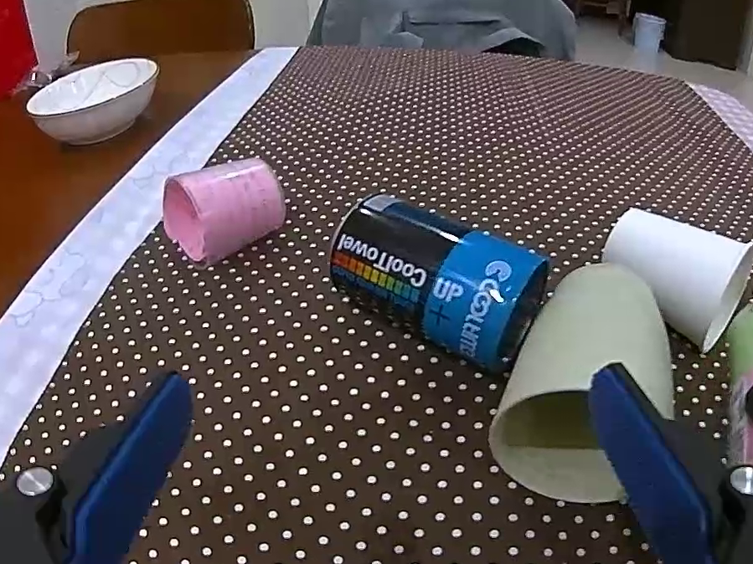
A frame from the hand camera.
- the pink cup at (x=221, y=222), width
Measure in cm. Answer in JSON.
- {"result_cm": 5.4}
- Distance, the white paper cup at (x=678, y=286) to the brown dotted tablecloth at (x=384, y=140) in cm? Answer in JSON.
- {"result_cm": 27.1}
